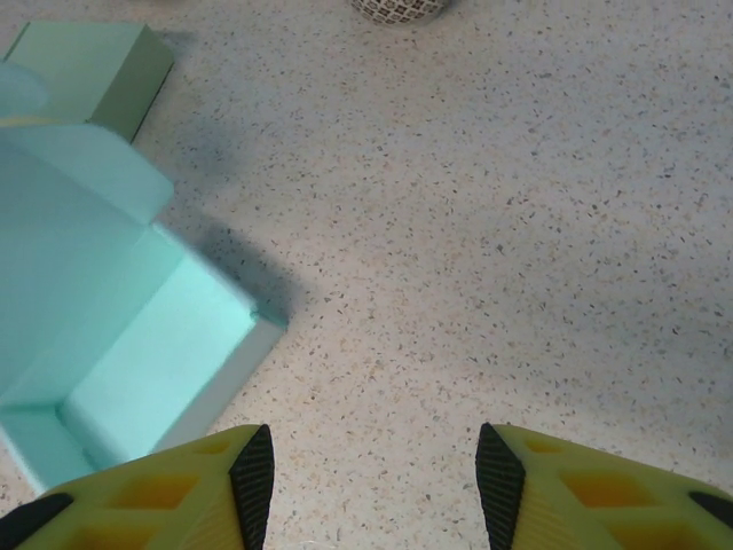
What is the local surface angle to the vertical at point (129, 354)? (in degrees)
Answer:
88°
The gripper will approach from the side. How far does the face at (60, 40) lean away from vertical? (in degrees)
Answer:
89°
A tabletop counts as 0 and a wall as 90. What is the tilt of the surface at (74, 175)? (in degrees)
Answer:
86°
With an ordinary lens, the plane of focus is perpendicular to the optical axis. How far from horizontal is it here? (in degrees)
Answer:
26°
